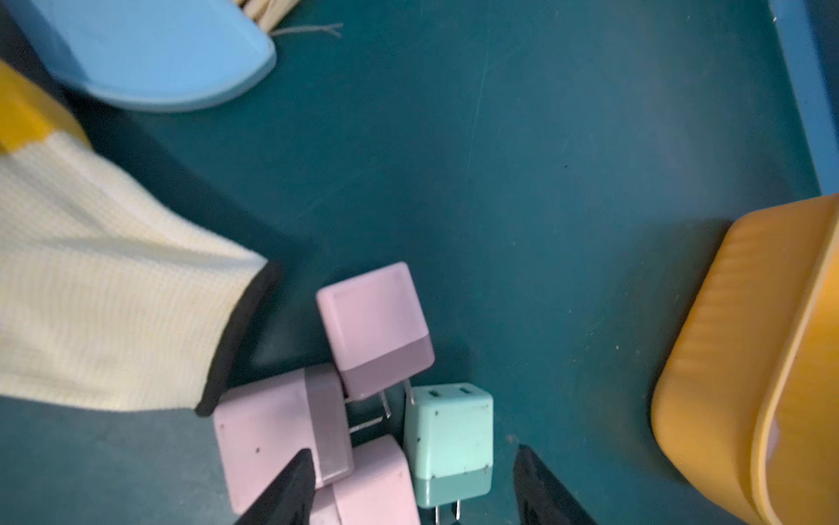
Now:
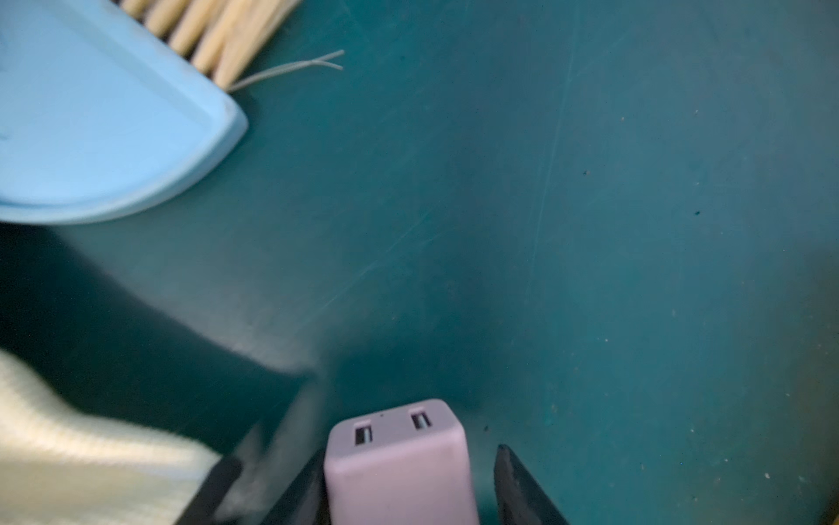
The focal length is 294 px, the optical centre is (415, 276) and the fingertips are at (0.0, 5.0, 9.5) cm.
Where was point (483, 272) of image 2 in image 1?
[433, 188]
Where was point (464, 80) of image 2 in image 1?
[420, 58]
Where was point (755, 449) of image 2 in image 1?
[609, 329]
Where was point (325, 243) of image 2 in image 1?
[326, 152]
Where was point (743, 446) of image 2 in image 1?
[601, 325]
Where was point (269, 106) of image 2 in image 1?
[290, 54]
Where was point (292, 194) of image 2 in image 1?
[304, 115]
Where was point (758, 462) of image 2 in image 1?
[611, 337]
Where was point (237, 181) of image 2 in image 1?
[266, 101]
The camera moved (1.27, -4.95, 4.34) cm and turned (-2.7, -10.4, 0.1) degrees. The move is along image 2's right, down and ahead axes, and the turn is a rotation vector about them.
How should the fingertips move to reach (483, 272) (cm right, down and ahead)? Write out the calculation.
Same point in image 1: (433, 188)
Lens distortion: small
With the camera's turn undone = (433, 188) rotated by (2.7, 10.4, -0.1) degrees = (488, 170)
Parallax in y = 170 - 272 = -102 px
Pixels from centre = 170 - 276 = -106 px
Depth = (focal length * move down - pixels from centre * move ahead) / parallax = (294 * (-4.95) - (-106) * 4.34) / (-102) = (-1455.3 - (-460.04)) / (-102) = -995.26 / (-102) = 9.8 cm
Right of the camera = (x - centre x) * depth / focal length = (483 - 415) * 9.8 / 294 = 2.3 cm
Down from the camera = (y - centre y) * depth / focal length = (272 - 276) * 9.8 / 294 = -0.1 cm
Offset = (right, down, depth) - fingertips = (2.3, -0.1, 9.8) - (0.0, 5.0, 9.5) = (2.3, -5.1, 0.3) cm
Would closing now pinch that exact spot? no
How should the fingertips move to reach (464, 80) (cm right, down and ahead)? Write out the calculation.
Same point in image 1: (420, 58)
Lens distortion: small, but non-square pixels can throw off triangulation
Depth by eye ≈ 9.7 cm
Right of the camera ≈ 1.6 cm
Down from the camera ≈ -6.1 cm
Offset = (right, down, depth) - fingertips = (1.6, -6.1, 9.7) - (0.0, 5.0, 9.5) = (1.6, -11.1, 0.2) cm
Would closing now pinch that exact spot? no
